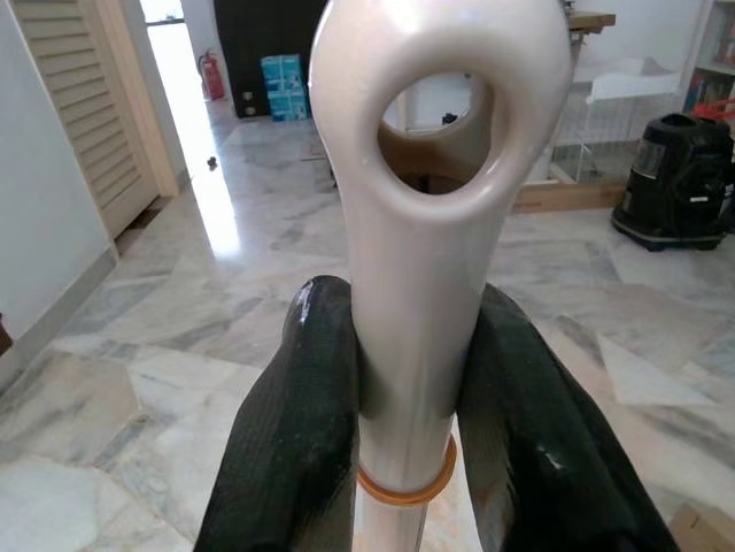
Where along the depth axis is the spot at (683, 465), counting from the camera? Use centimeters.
Roughly 91 cm from the viewpoint.
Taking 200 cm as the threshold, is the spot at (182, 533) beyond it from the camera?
no
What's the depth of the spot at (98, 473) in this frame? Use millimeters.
Somewhere near 981 mm.
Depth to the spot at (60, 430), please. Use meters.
Approximately 1.09 m.
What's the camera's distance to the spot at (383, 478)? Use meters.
Close to 0.10 m.
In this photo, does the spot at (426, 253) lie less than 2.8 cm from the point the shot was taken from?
no
